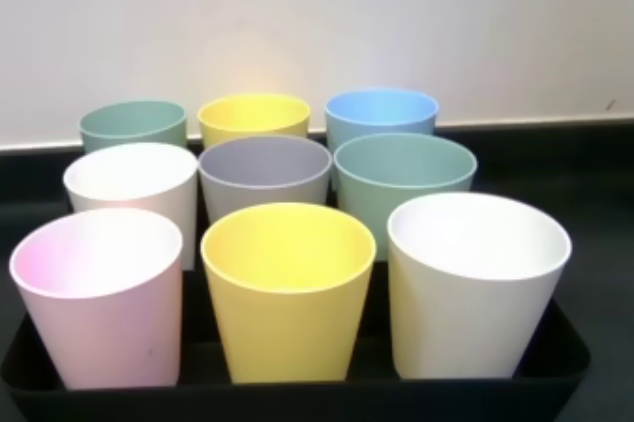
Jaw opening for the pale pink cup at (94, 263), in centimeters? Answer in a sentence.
A gripper closing on the pale pink cup at (94, 263) needs an opening of about 6.9 cm.
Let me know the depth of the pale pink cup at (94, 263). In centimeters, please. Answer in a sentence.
The range from the camera to the pale pink cup at (94, 263) is 30.3 cm.
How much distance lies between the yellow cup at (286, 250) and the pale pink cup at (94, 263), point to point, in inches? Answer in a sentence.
The 3D distance between the yellow cup at (286, 250) and the pale pink cup at (94, 263) comes to 3.8 in.
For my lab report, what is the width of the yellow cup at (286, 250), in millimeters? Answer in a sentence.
The true width of the yellow cup at (286, 250) is 65 mm.
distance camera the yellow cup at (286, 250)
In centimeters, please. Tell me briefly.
The yellow cup at (286, 250) sits 30.3 cm from the camera.
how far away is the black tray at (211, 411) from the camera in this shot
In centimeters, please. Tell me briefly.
The depth of the black tray at (211, 411) is 27.0 cm.
